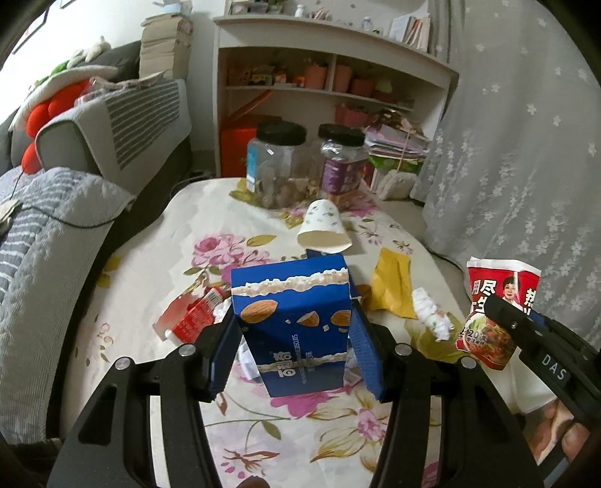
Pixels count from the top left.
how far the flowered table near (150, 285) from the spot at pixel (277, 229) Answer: They're about 0.234 meters apart.
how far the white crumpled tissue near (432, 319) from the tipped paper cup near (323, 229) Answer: They're about 0.211 meters apart.
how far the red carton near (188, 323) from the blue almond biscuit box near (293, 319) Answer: They're about 0.181 meters apart.
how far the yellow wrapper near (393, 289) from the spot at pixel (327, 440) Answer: They're about 0.228 meters apart.
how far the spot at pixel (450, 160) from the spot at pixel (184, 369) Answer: They're about 0.987 meters apart.
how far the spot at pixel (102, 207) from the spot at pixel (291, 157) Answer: They're about 0.368 meters apart.
